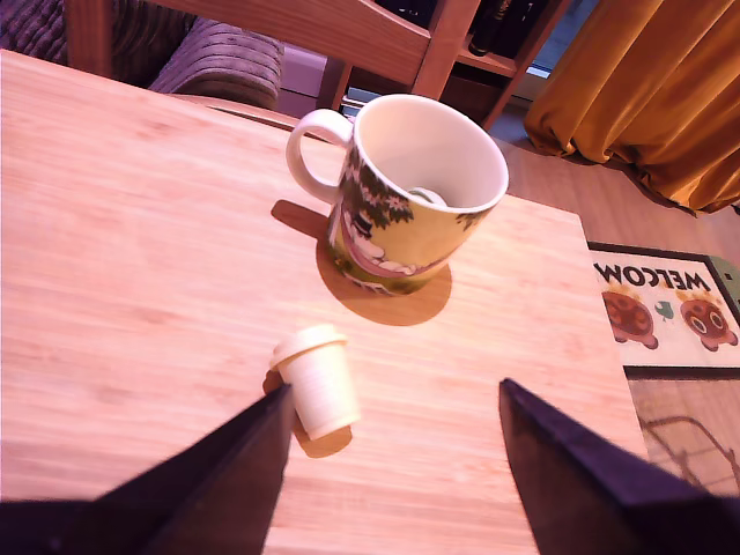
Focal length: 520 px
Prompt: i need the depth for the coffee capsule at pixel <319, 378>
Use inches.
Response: 8.7

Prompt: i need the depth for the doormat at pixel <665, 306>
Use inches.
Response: 61.1

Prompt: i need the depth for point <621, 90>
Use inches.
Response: 63.0

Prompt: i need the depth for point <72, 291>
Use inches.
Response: 9.4

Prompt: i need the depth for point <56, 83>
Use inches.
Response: 12.1

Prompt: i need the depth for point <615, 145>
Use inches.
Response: 74.4

